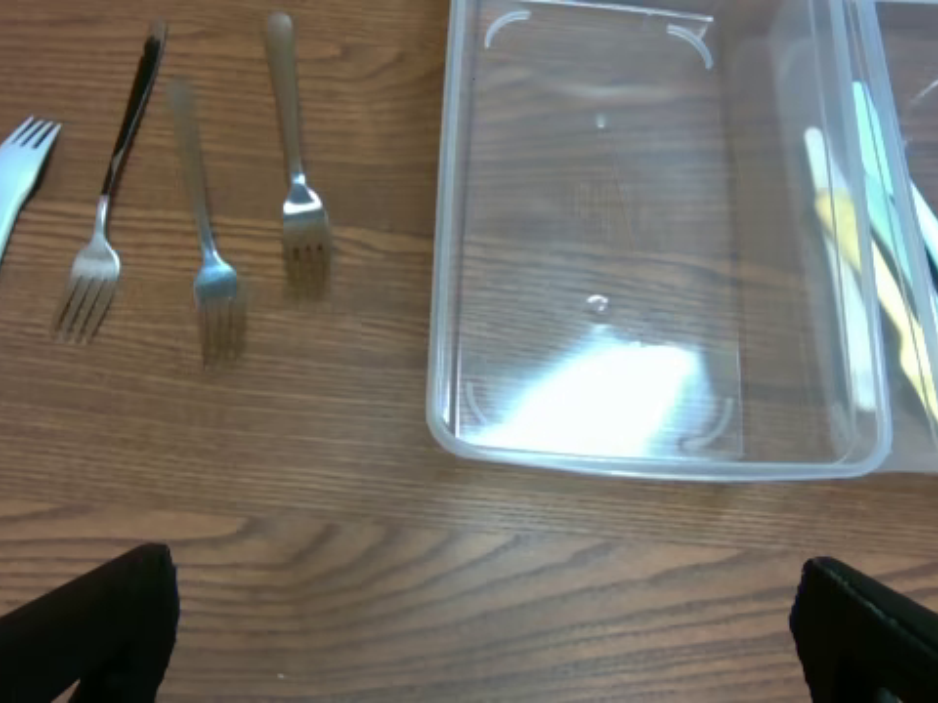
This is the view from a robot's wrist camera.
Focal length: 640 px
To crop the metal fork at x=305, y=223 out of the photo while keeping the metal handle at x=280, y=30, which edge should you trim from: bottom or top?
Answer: Bottom
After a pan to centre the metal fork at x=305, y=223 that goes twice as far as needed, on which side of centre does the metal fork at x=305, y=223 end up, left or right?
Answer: Right
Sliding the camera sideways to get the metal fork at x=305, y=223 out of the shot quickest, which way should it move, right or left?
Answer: Right
